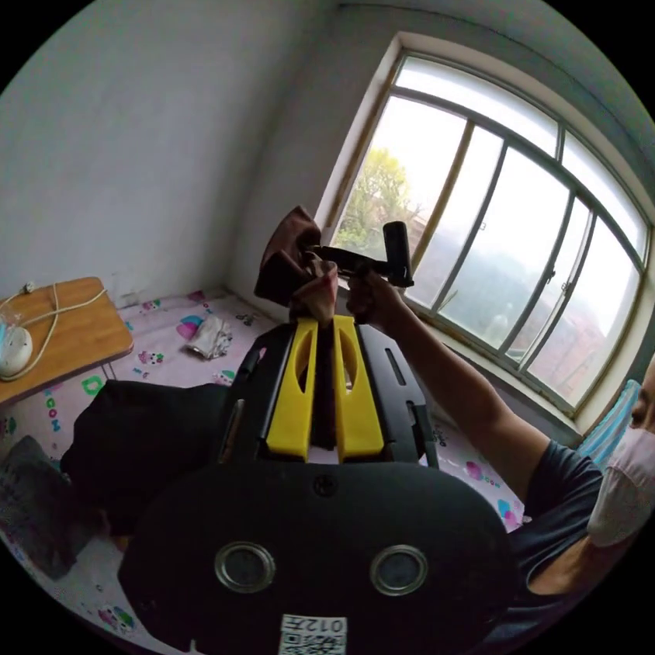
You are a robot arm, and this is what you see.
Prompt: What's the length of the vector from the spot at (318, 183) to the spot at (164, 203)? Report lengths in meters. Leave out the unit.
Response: 1.1

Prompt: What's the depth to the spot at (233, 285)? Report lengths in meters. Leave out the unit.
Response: 2.0

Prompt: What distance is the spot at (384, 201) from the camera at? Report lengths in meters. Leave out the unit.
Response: 1.5

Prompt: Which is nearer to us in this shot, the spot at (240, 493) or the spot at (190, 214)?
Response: spot at (240, 493)

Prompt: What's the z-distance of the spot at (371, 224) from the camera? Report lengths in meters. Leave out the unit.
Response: 1.6

